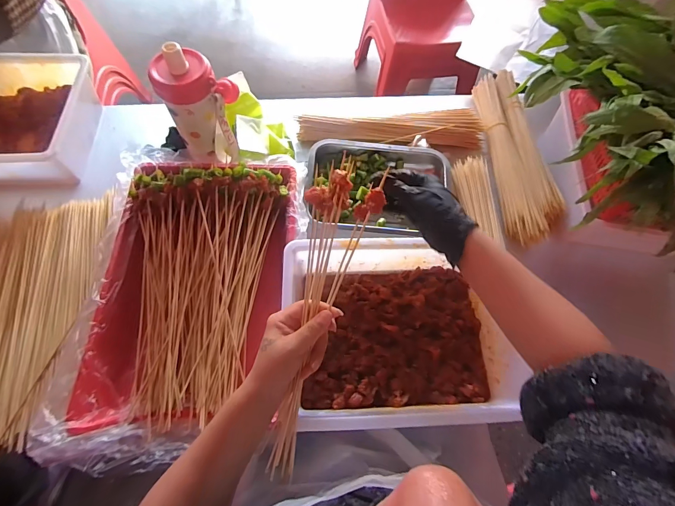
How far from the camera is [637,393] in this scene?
0.932 feet

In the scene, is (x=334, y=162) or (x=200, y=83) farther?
(x=334, y=162)

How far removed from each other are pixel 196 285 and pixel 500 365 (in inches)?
17.24

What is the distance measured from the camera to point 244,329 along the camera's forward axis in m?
0.487

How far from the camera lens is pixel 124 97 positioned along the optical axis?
1.129m

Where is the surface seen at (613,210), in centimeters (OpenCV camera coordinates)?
(41.0, -6.4, 50.9)

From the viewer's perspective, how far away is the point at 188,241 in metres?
0.492

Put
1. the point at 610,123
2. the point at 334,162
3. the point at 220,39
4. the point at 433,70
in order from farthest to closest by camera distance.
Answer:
the point at 220,39, the point at 433,70, the point at 334,162, the point at 610,123

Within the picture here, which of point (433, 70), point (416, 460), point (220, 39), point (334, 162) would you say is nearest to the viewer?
point (416, 460)

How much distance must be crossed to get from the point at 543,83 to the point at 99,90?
117.5 cm

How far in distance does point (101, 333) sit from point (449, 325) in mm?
483

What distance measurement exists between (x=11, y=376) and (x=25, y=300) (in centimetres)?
11.1

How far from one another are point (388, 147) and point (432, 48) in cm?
76.1

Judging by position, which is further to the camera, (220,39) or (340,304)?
(220,39)

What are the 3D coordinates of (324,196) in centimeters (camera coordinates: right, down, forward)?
(-1.5, -6.2, 37.6)

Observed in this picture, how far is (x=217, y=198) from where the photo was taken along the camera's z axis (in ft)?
1.629

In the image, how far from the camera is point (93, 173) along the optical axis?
0.645 meters

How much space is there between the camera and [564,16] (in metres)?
0.551

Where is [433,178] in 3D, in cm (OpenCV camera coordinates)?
(12.2, -9.4, 43.3)

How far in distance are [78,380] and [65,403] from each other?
0.029 m

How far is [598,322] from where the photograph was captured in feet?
2.034

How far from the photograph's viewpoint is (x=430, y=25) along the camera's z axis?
4.318 feet

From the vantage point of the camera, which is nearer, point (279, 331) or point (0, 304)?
point (279, 331)
